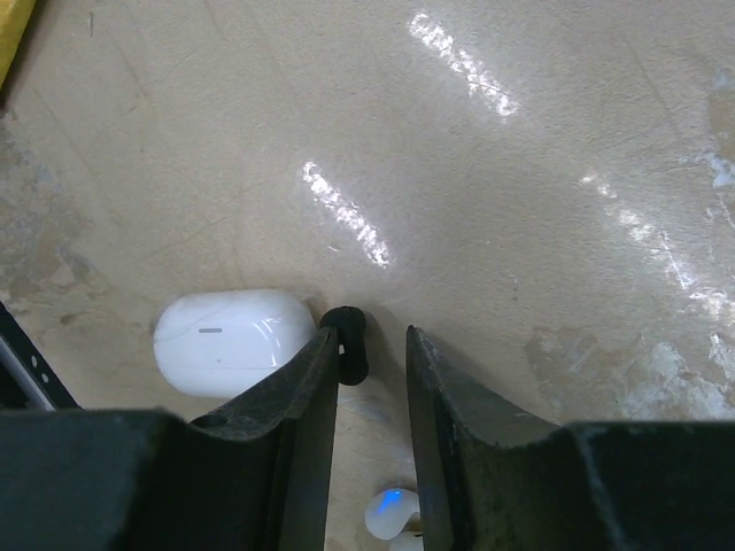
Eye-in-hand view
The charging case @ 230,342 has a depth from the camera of 15.4 centimetres.
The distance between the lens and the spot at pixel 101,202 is 19.9 centimetres.
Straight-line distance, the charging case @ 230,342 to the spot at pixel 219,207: 5.7 centimetres.
